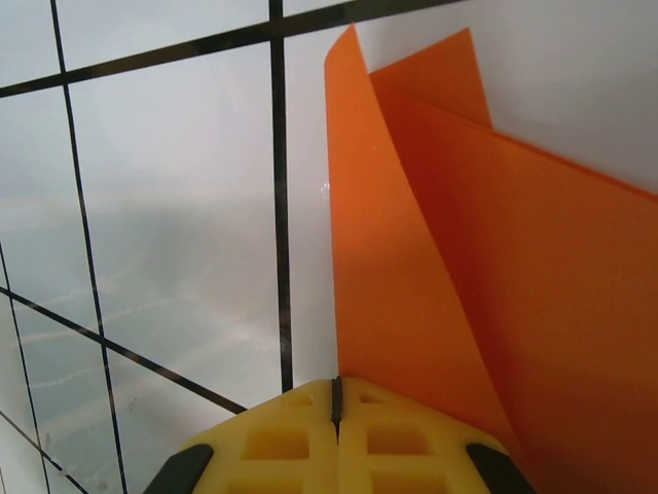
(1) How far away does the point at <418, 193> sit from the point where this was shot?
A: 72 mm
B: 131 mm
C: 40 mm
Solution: A: 72 mm
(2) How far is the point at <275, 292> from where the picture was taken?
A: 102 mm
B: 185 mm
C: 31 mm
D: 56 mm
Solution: A: 102 mm
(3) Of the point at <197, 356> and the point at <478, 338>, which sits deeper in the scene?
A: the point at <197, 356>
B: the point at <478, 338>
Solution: A: the point at <197, 356>
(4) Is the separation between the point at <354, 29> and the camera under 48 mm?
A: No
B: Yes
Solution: A: No
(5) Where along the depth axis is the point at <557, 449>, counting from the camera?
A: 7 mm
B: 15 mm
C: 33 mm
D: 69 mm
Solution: D: 69 mm
